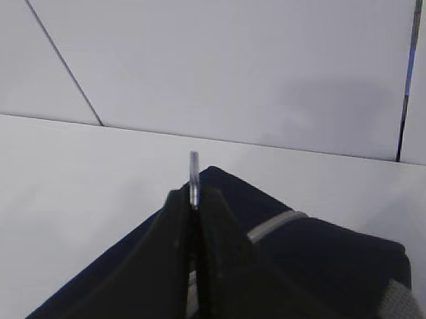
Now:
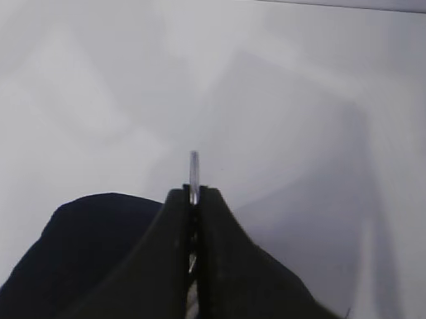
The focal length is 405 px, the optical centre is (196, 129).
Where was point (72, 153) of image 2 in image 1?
[61, 272]
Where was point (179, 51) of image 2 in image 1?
[170, 180]
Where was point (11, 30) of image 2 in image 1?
[15, 158]
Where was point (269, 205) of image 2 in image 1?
out of view
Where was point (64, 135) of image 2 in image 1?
[55, 255]
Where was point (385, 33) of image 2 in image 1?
[343, 171]
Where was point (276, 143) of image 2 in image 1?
hidden
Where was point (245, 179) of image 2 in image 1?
hidden
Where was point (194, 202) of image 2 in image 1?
on the gripper
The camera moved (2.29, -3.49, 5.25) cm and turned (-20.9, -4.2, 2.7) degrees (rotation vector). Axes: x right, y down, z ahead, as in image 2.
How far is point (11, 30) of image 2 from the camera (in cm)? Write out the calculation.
Same point in image 1: (15, 158)
Lens distortion: small
With the camera's turn undone = (15, 158) rotated by (20.9, 4.2, -2.7) degrees = (42, 16)
Parallax in x = 42 - 11 = 31 px
Pixels from centre = 42 - 196 = -154 px
Depth = (focal length * move right - pixels from centre * move ahead) / parallax = (405 * 2.29 - (-154) * 5.25) / 31 = (927.45 - (-808.5)) / 31 = 1735.95 / 31 = 56.0 cm
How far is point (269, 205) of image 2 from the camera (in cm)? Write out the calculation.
Same point in image 1: out of view, so can't triangulate
Depth by eye ≈ 33.7 cm
